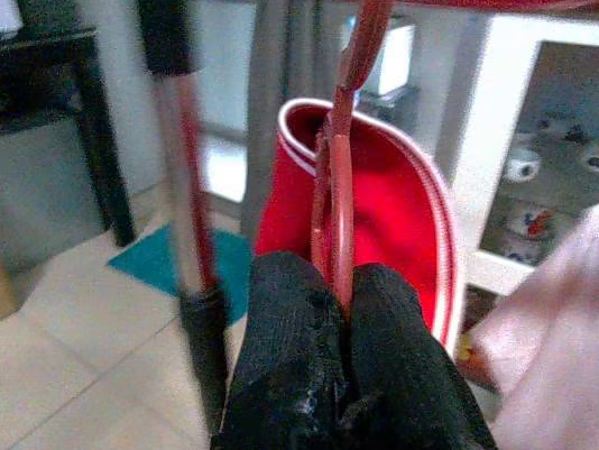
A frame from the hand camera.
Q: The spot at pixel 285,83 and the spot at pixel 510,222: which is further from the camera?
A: the spot at pixel 285,83
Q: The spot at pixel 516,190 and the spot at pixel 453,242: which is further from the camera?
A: the spot at pixel 516,190
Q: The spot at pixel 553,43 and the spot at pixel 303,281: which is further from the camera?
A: the spot at pixel 553,43
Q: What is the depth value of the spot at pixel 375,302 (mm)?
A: 74 millimetres
